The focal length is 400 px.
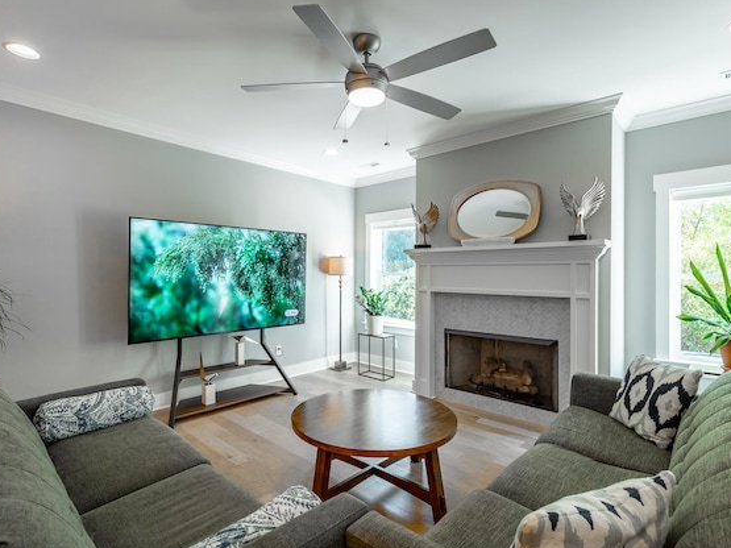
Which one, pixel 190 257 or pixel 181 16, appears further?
pixel 190 257

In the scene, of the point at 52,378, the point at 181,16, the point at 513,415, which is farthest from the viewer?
the point at 513,415

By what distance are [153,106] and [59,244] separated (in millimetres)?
1332

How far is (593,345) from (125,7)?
12.2ft

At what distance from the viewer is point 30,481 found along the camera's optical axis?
0.92 meters

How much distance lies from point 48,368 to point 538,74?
4.19 meters

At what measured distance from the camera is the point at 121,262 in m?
3.43

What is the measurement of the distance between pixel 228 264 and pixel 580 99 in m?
3.26

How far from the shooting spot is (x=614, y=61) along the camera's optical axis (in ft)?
8.39

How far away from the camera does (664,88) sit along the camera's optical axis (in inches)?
116

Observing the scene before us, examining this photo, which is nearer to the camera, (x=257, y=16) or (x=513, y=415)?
(x=257, y=16)

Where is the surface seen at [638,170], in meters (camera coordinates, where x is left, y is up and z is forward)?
(-2.28, 0.87, 3.45)

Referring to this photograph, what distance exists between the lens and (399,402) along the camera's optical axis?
101 inches

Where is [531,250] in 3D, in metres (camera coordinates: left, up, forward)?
(-1.39, 0.19, 3.42)

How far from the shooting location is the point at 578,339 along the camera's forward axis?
3.23 meters

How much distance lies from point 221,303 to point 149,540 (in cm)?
262

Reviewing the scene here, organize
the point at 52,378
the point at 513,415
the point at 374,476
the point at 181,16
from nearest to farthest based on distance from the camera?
the point at 181,16 → the point at 374,476 → the point at 52,378 → the point at 513,415

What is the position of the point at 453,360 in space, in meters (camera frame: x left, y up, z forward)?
(-0.89, -0.87, 4.08)

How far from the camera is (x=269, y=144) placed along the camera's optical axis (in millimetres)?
4030

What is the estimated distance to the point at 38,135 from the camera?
9.77 feet

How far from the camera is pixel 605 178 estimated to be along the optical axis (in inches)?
125

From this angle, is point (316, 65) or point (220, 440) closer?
point (316, 65)

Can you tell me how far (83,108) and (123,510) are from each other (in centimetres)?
314
